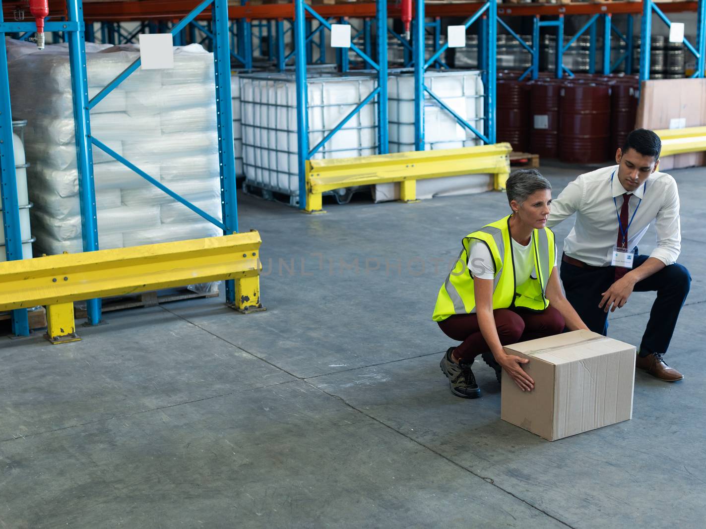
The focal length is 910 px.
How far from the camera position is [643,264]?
5109 mm

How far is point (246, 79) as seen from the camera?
11.7m

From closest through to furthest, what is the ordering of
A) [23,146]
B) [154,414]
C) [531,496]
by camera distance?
[531,496], [154,414], [23,146]

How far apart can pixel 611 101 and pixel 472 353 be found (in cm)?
1071

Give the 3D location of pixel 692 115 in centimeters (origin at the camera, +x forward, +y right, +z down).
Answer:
(1367, 513, -225)

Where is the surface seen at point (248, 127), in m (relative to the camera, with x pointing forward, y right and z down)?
(11.81, -1.35, -1.77)

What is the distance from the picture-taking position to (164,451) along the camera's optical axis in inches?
173

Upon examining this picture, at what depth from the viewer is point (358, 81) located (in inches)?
429

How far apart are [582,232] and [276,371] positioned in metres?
2.02

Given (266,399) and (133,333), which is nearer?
(266,399)

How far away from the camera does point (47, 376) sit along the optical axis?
5.47m

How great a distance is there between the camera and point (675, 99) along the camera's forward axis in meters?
13.4

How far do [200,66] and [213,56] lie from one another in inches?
6.7

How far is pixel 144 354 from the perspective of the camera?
5857mm

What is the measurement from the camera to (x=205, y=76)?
274 inches

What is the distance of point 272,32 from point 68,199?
18.9m

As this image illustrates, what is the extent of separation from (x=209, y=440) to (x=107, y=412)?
720 mm

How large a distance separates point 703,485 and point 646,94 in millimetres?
10091

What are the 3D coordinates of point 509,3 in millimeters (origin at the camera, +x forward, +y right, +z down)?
(16499, 2837, -4747)

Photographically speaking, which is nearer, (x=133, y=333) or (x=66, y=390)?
(x=66, y=390)

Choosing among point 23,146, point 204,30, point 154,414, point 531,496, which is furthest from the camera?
point 204,30

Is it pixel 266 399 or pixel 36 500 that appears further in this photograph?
pixel 266 399

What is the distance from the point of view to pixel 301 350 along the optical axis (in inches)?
233
